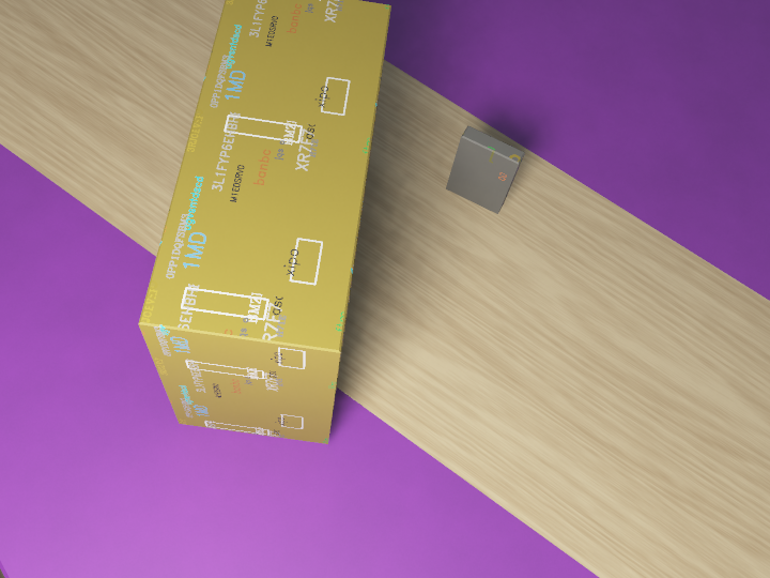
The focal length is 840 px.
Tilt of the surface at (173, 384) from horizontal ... 90 deg
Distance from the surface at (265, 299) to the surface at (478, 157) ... 20 cm
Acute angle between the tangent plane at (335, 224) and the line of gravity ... 90 deg
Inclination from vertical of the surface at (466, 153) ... 0 deg
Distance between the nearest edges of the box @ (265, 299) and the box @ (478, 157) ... 5 cm
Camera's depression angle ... 63 deg
